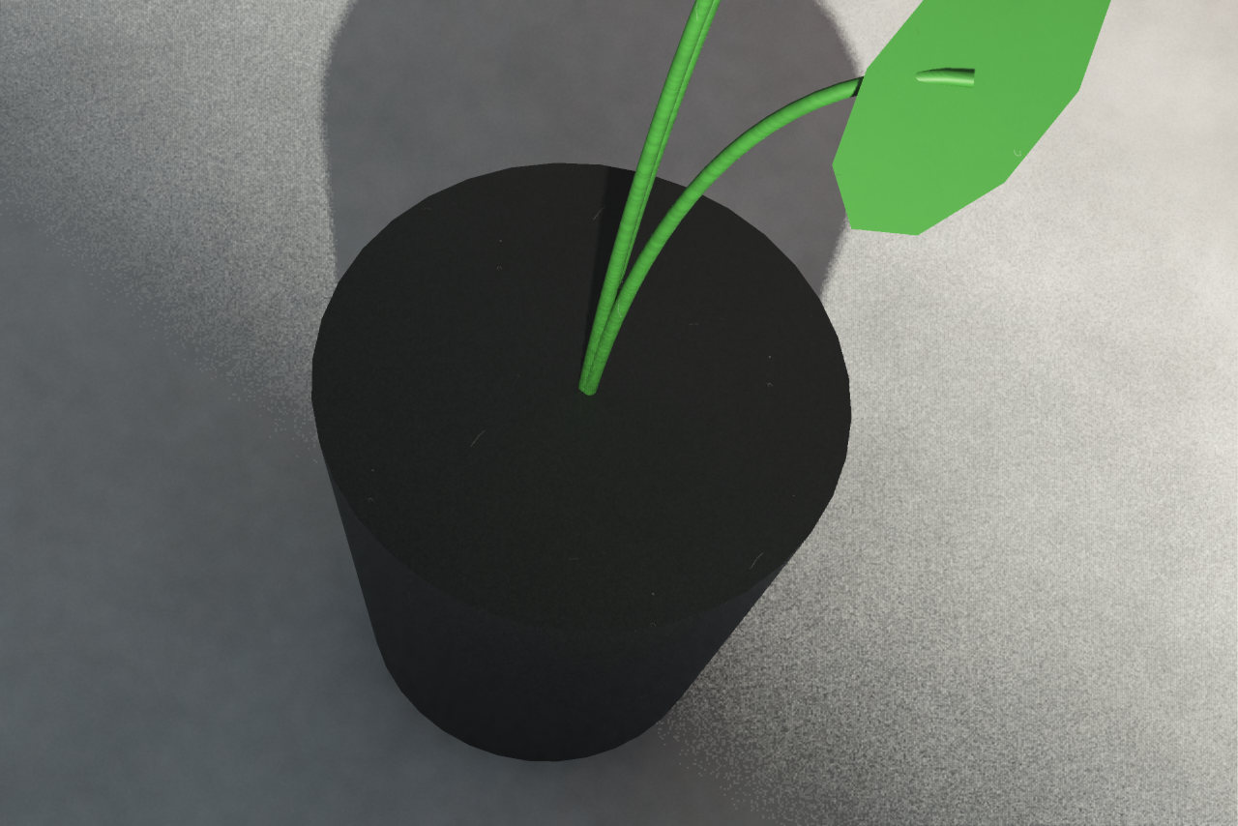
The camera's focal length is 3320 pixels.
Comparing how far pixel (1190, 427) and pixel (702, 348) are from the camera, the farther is pixel (1190, 427).
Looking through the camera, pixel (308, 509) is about 999 mm away.
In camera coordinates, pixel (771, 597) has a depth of 1001 mm.
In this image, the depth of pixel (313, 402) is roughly 868 mm.
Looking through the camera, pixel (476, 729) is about 948 mm away.
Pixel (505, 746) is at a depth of 955 mm.
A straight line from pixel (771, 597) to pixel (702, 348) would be 135 mm long.
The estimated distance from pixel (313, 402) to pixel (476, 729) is 129 mm.
